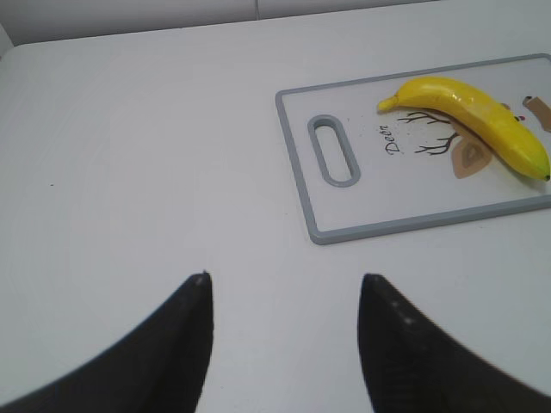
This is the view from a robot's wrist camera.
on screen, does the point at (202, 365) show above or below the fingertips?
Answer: below
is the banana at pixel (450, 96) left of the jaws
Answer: no
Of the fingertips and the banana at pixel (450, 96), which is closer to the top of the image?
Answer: the banana at pixel (450, 96)
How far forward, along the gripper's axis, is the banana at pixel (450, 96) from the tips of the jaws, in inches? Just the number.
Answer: 14.6
